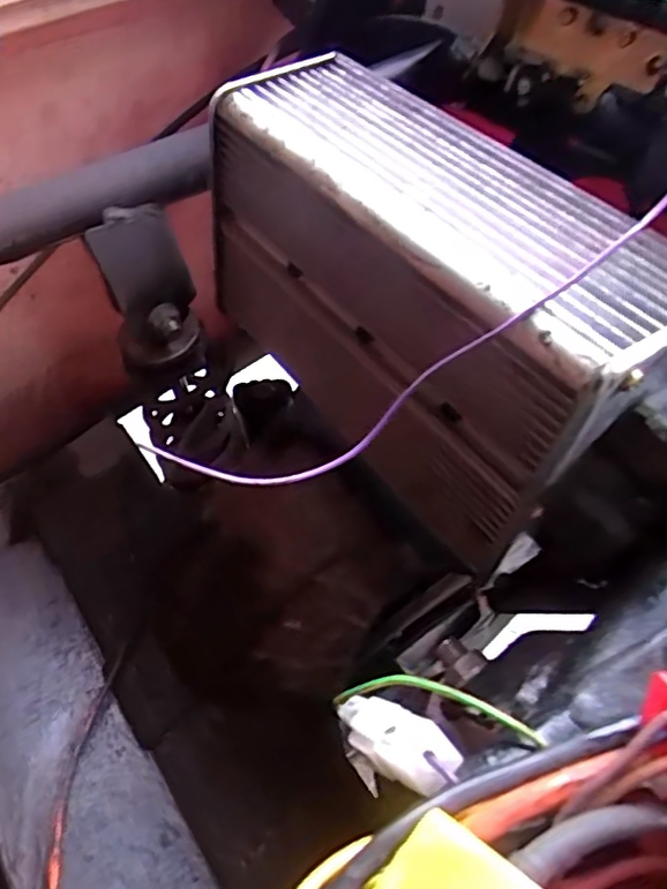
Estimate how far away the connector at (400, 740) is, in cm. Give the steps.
Edge pixels: (348, 753), (460, 753)
Real size ≈ 2.5 cm
Size in the image = 460 − 348 = 112 px
Focal length ≈ 680 px
Depth = focal length × real size / size in the image = 680 × 2.5 / 112 = 15.2 cm
